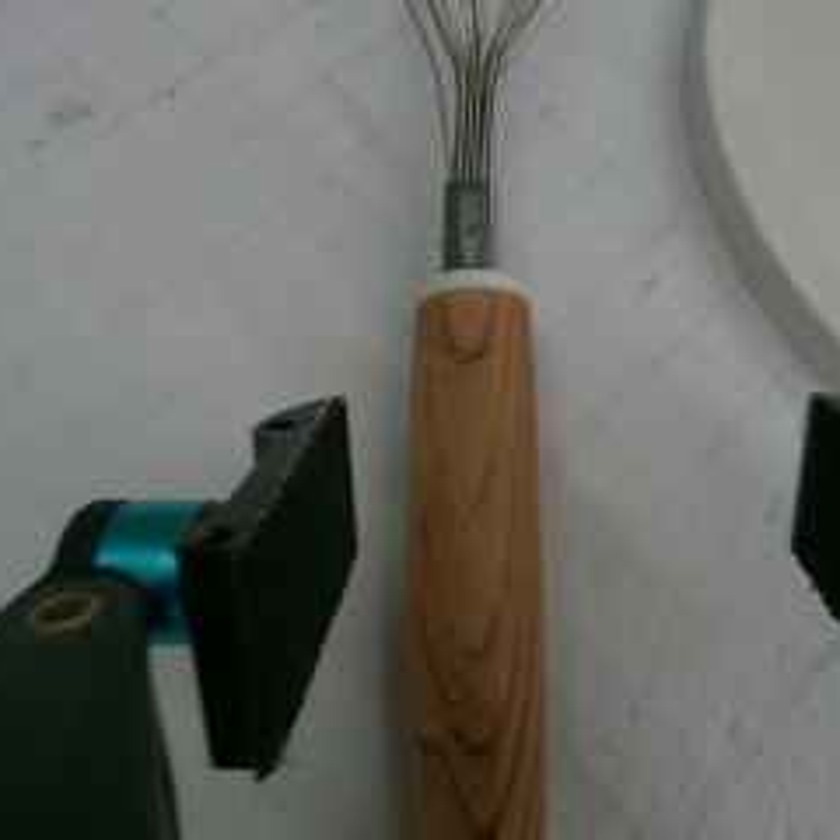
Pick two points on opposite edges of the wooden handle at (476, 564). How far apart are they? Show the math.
True span ≈ 2.1 cm
Endpoints: (407, 566), (540, 564)
Span in pixels = √((540 − 407)² + (566 − 564)²) = 133 px
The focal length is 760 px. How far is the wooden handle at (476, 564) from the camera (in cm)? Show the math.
Depth = focal length × true span ÷ span in pixels = 760 × 2.1 ÷ 133 = 12.0 cm
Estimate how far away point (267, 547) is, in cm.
7.4
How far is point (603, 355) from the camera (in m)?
0.152
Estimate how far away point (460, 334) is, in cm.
12.6
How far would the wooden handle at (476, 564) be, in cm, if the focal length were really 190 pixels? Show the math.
Depth = focal length × true span ÷ span in pixels = 190 × 2.1 ÷ 133 = 3.0 cm
